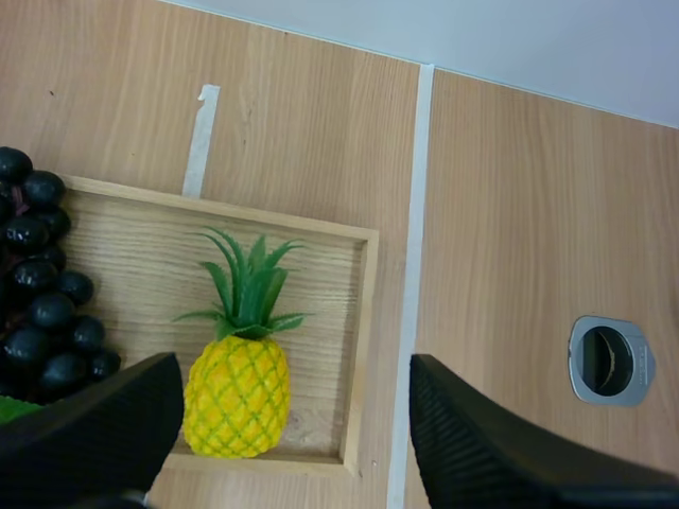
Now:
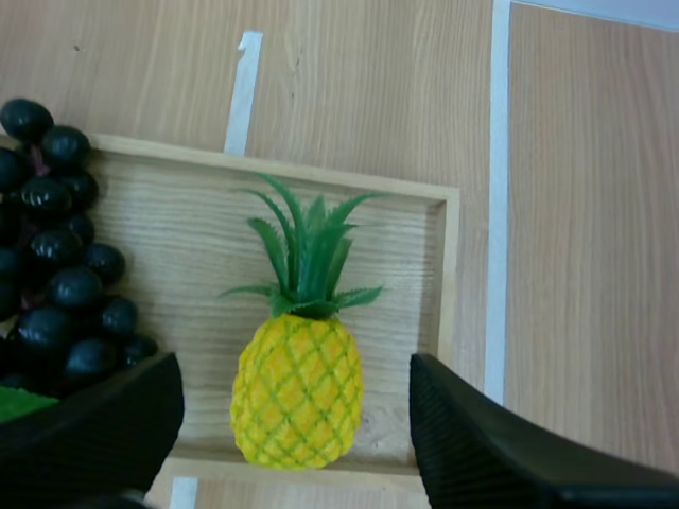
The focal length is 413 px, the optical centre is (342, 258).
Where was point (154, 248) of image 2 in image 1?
[119, 274]
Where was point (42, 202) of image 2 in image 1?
[23, 237]
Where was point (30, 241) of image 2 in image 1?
[12, 271]
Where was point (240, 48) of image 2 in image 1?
[199, 99]
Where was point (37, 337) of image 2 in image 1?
[20, 353]
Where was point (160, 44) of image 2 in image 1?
[128, 92]
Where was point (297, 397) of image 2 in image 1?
[235, 401]
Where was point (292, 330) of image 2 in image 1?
[233, 349]
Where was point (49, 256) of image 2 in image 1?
[28, 283]
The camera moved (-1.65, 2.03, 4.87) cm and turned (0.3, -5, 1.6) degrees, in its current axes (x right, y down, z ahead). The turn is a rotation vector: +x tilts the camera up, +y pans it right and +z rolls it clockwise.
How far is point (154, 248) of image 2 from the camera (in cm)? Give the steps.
Match in image 1: (119, 274)
Lens distortion: small
With the camera's turn undone = (119, 274) rotated by (-0.3, 5, -1.6) degrees = (164, 281)
Shift in y = 281 − 248 = 33 px
Pixels from centre = 281 − 258 = 23 px
Depth = (focal length × move down − pixels from centre × move ahead) ÷ shift = (413 × 2.03 − 23 × 4.87) ÷ 33 = (838.39 − 112.01) ÷ 33 = 726.38 ÷ 33 = 22.0 cm
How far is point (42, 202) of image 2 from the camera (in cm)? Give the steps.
Match in image 1: (23, 237)
Lens distortion: small
With the camera's turn undone = (23, 237) rotated by (-0.3, 5, -1.6) degrees = (77, 248)
Shift in y = 248 − 202 = 46 px
Pixels from centre = 248 − 258 = -10 px
Depth = (focal length × move down − pixels from centre × move ahead) ÷ shift = (413 × 2.03 − (-10) × 4.87) ÷ 46 = (838.39 − (-48.7)) ÷ 46 = 887.09 ÷ 46 = 19.3 cm
